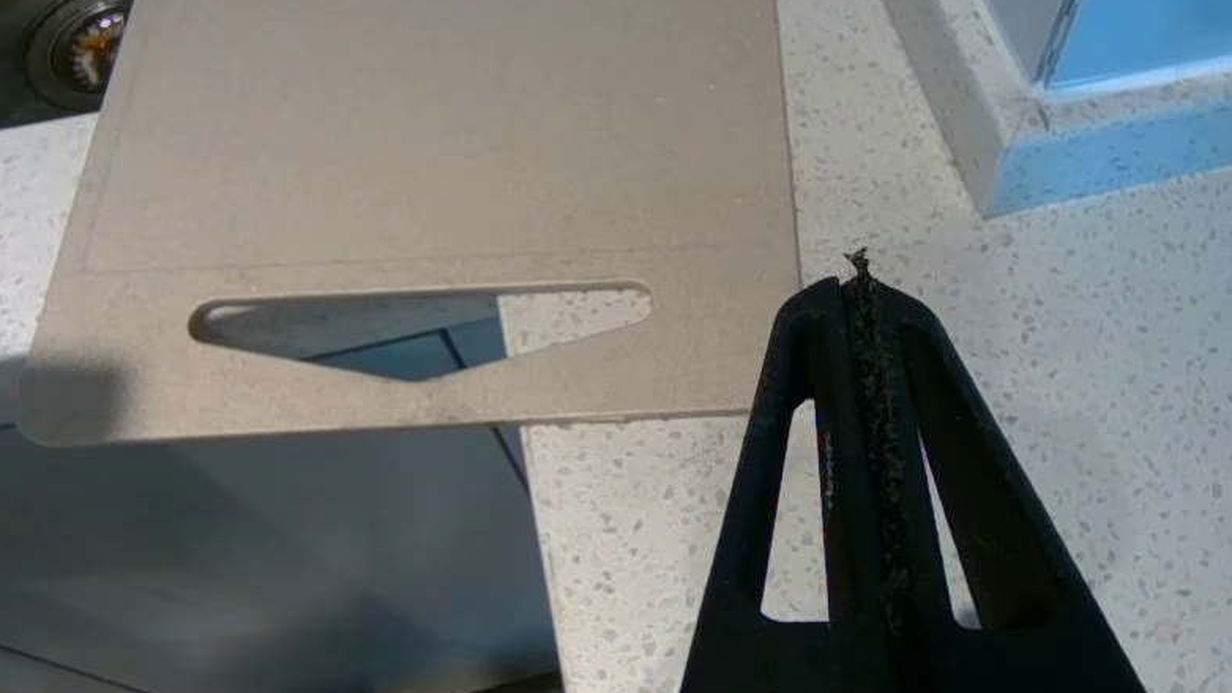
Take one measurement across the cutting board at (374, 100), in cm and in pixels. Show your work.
Physical size ≈ 25.5 cm
Edges: (103, 113), (780, 81)
Size in pixels = sqrt((780 - 103)^2 + (113 - 81)^2) = 678 px
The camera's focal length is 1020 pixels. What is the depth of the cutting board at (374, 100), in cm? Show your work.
Depth = focal length * physical size / size in pixels = 1020 * 25.5 / 678 = 38.4 cm
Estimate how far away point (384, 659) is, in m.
0.84
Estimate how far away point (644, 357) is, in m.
0.34
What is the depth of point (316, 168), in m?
0.37
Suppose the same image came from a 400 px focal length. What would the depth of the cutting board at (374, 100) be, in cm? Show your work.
Depth = focal length * physical size / size in pixels = 400 * 25.5 / 678 = 15.0 cm
